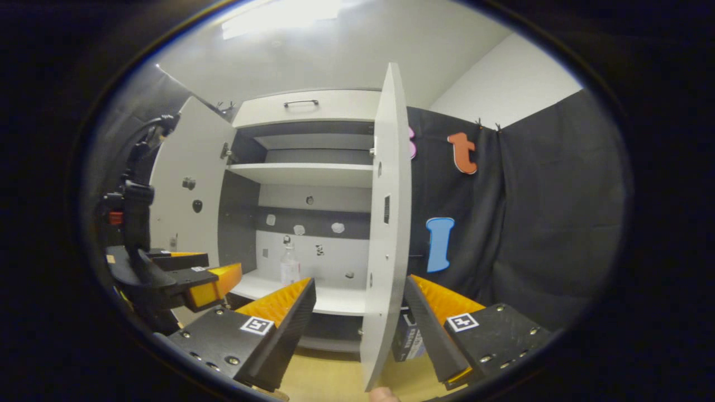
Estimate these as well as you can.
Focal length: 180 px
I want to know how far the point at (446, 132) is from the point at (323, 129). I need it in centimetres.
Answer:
66.4 centimetres.
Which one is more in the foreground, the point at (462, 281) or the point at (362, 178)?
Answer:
The point at (362, 178).
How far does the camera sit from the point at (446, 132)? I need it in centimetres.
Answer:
80.7 centimetres.
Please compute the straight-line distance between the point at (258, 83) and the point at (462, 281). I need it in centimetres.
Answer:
262.0 centimetres.
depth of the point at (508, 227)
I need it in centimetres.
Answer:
68.5 centimetres.
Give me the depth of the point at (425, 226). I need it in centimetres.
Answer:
77.5 centimetres.
